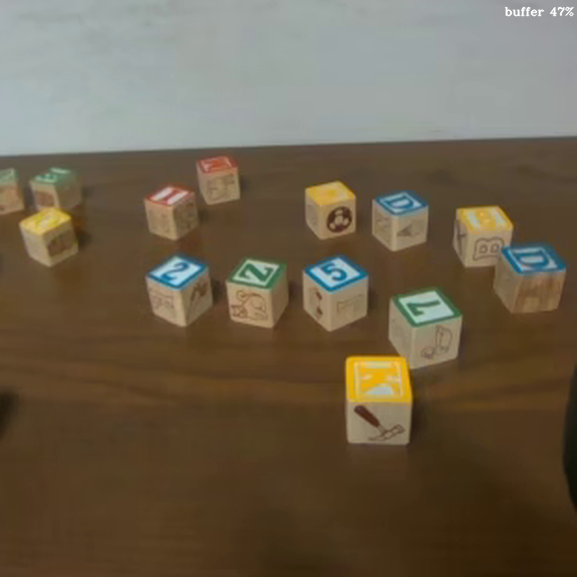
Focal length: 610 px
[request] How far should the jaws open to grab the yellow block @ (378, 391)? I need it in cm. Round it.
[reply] 3 cm
